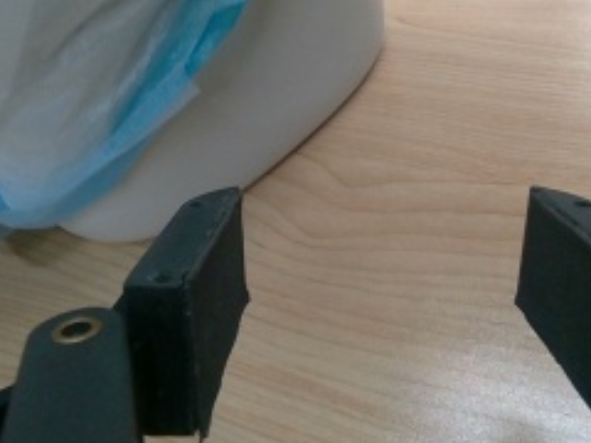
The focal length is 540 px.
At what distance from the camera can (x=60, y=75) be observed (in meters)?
0.143

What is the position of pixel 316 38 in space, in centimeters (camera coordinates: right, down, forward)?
(0.8, -6.8, 19.4)

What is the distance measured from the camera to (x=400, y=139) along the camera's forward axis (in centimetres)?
20.7

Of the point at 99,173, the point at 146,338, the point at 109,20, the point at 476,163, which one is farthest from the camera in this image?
the point at 476,163

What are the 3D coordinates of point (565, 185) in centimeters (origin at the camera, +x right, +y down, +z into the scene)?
(9.0, -1.2, 17.2)

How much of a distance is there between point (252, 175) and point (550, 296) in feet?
0.442

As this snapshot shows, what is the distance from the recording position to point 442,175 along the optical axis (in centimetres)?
19.0

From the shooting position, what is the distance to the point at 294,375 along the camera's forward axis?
0.523 ft

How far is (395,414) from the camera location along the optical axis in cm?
14.4

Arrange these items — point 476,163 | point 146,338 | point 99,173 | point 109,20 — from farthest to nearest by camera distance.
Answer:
point 476,163 → point 99,173 → point 109,20 → point 146,338

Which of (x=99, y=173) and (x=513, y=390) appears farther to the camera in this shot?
(x=99, y=173)

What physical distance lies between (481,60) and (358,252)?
0.107 m

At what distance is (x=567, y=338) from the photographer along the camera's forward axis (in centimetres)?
8.4

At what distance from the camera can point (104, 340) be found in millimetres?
68

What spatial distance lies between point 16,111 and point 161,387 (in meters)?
0.107

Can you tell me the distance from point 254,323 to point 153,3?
3.90 inches

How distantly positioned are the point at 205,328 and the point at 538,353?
0.103m

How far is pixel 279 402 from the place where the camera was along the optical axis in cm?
15.5

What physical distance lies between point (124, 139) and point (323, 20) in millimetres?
86

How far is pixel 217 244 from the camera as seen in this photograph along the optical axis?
86 mm

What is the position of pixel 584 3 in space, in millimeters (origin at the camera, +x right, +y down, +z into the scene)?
(130, -98, 227)

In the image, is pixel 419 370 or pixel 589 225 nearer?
pixel 589 225

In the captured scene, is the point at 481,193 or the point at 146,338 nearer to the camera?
the point at 146,338
